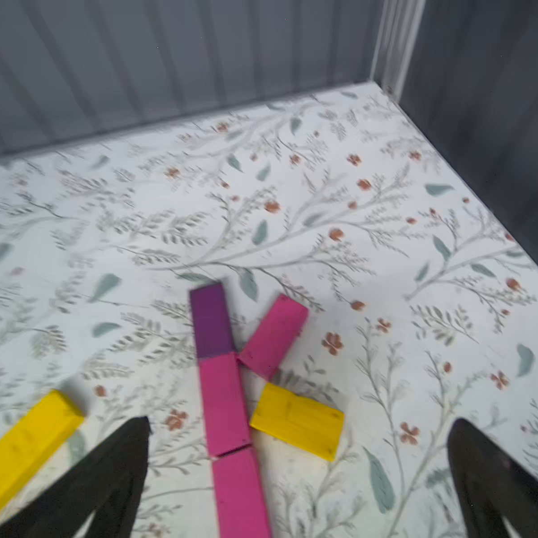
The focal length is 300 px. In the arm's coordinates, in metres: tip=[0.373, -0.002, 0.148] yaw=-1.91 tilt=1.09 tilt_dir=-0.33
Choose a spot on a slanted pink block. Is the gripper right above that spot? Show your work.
Slanted pink block: pixel (267, 348)
Where the gripper would land: (302, 470)
Offset right in the picture: about -0.028 m
Offset up in the picture: about 0.073 m
Picture right, in the arm's axes = (cos(yaw), sin(yaw)) = (cos(-1.91), sin(-1.91)) = (-0.333, -0.943)
Picture up, in the arm's axes = (-sin(yaw), cos(yaw)) = (0.943, -0.333)
Move = offset right * picture right + offset up * picture up = -0.028 * (-0.333, -0.943) + 0.073 * (0.943, -0.333) = (0.078, 0.002) m
Target = tip + move = (0.373, -0.002) + (0.078, 0.002) = (0.451, 0.000) m
Length of the move = sqrt(0.078^2 + 0.002^2) = 0.078 m
Lined up (within 0.02 m)? 0.078 >= 0.02, so no
